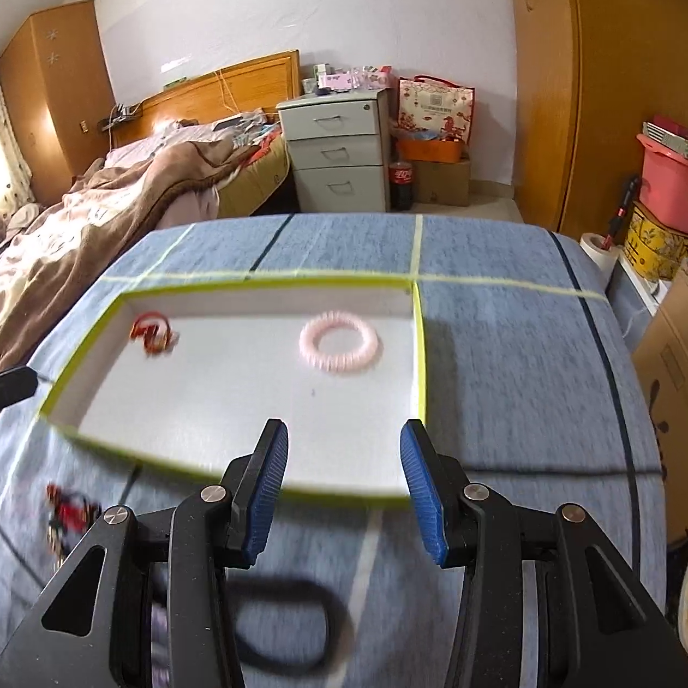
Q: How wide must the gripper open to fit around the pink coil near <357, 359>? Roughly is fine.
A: Approx. 5 cm
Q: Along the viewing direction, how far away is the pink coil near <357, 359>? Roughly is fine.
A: Approx. 22 cm
